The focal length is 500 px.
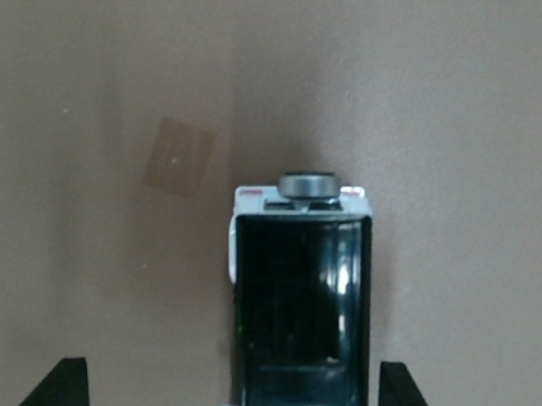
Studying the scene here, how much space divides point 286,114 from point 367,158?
0.037m

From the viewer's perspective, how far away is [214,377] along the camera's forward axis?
209 mm

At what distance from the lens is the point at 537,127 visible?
0.199 m

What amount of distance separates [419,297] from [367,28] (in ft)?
0.367

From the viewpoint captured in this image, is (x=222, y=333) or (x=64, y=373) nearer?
(x=64, y=373)

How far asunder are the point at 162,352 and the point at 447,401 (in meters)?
0.122

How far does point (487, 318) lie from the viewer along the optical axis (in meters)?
0.207

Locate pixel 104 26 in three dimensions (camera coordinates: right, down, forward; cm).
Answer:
(-6.7, -7.1, 19.6)

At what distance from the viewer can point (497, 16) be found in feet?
0.642

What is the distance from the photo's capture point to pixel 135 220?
0.203 m

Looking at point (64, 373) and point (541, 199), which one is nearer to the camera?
point (64, 373)

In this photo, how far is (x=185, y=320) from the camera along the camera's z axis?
0.680 ft

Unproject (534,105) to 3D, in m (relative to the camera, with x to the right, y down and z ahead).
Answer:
(0.107, -0.039, 0.199)

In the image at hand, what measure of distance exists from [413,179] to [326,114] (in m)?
0.044

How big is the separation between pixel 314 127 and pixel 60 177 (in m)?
0.105

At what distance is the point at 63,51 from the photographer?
197 millimetres

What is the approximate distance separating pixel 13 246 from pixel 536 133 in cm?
21.9

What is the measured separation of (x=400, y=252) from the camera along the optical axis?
204mm

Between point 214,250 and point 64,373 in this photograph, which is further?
point 214,250

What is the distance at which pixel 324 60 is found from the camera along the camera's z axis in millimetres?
197

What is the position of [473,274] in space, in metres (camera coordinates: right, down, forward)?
(0.084, 0.030, 0.205)
